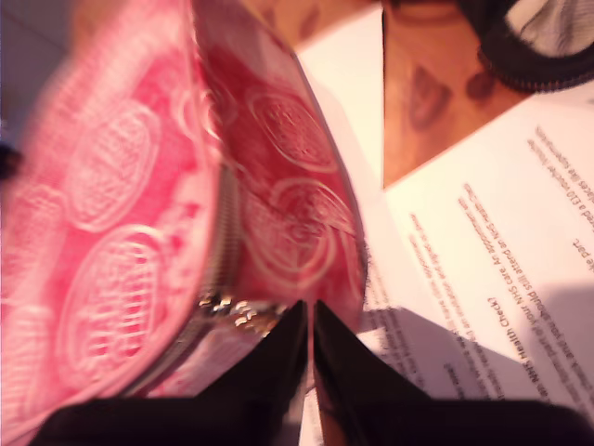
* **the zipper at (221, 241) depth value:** 13.2 centimetres
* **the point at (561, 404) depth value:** 13.4 centimetres
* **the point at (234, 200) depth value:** 14.1 centimetres
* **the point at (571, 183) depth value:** 15.5 centimetres
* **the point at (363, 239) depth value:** 20.1 centimetres
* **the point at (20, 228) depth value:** 21.3 centimetres
